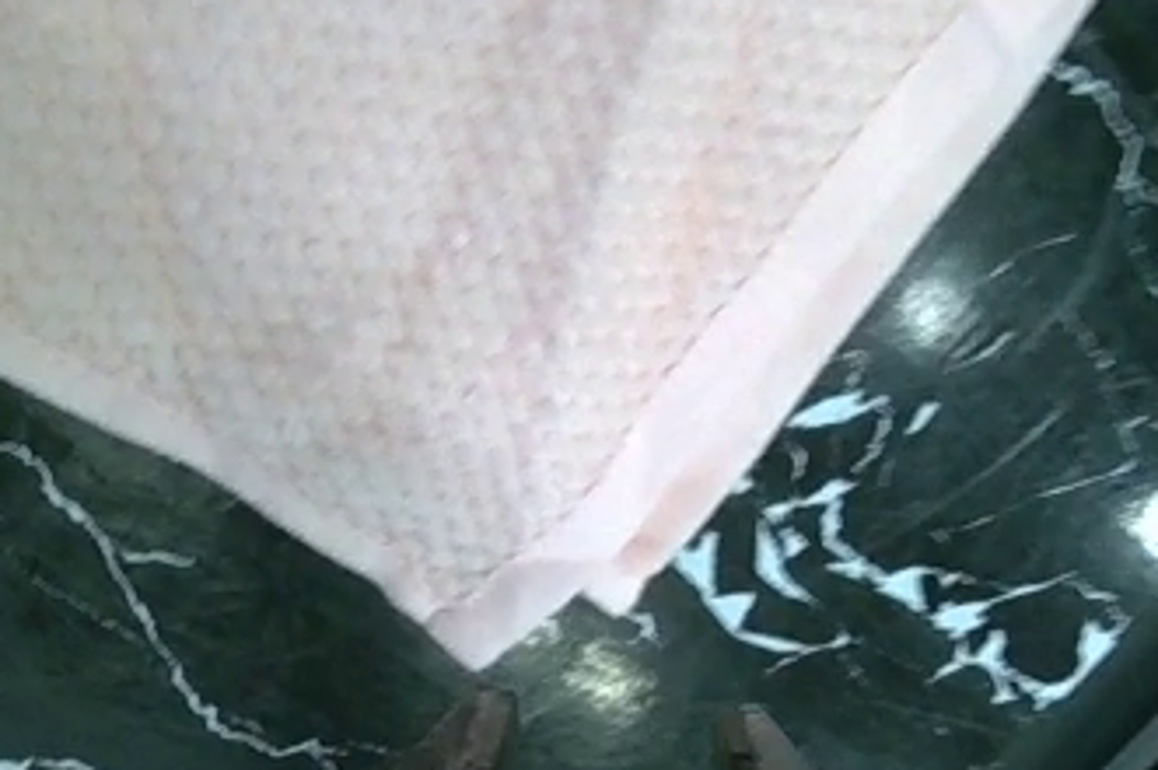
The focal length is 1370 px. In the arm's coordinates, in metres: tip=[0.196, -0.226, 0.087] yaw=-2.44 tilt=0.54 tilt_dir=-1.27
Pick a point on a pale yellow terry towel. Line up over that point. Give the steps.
Pale yellow terry towel: pixel (421, 113)
Spot straight below the gripper: (508, 500)
Offset right in the image ≈ -0.011 m
Offset up in the image ≈ 0.061 m
Image right, in the arm's axes = (cos(yaw), sin(yaw)) = (cos(-2.44), sin(-2.44)) = (-0.764, -0.645)
Image up, in the arm's axes = (-sin(yaw), cos(yaw)) = (0.645, -0.764)
Move = offset right × image right + offset up × image up = -0.011 × (-0.764, -0.645) + 0.061 × (0.645, -0.764) = (0.048, -0.040) m
New position = tip + move = (0.196, -0.226) + (0.048, -0.040) = (0.244, -0.266) m
Length of the move = √(0.048² + (-0.040)²) = 0.062 m
Already lined up (within 0.02 m)? 0.062 ≥ 0.02, so no
